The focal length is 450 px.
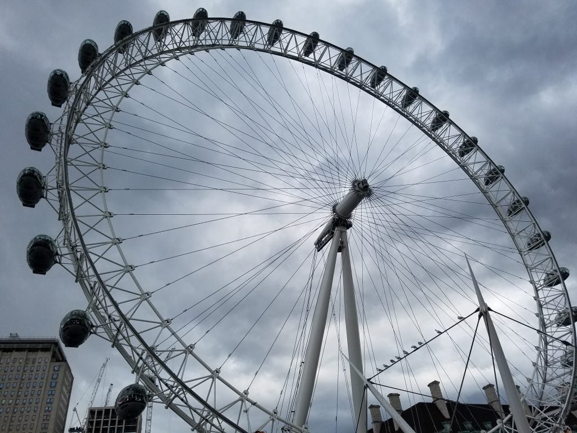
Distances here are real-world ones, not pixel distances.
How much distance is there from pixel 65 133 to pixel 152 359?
37.0ft

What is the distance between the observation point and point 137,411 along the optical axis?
1639 centimetres

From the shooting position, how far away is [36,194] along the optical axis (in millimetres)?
20188

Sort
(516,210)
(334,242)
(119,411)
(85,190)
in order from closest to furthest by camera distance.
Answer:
1. (119,411)
2. (85,190)
3. (334,242)
4. (516,210)

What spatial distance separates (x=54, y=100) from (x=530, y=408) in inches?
1651

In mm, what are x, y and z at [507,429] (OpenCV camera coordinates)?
(15036, 14610, 31156)

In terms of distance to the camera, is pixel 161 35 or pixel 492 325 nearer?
pixel 492 325

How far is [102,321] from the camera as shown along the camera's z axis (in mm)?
17844

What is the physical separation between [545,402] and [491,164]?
59.8 feet

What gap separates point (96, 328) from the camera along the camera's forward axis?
1780cm

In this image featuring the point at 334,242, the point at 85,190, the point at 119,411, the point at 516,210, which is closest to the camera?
the point at 119,411

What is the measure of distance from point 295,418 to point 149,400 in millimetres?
6481

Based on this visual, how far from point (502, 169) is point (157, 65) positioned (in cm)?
2814

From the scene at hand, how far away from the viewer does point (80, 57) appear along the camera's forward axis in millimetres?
25391

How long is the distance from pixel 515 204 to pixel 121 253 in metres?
31.8

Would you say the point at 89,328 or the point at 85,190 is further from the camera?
the point at 85,190

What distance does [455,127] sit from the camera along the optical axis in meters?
36.7

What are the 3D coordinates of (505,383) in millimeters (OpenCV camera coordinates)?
(8021, 6148, 16750)

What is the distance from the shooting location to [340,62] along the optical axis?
3356cm

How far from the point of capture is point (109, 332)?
17.6 meters

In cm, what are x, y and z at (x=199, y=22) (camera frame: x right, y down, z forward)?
(-564, -1225, 2862)

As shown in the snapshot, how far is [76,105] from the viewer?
22.5m

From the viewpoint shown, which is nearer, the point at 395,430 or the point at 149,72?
the point at 149,72
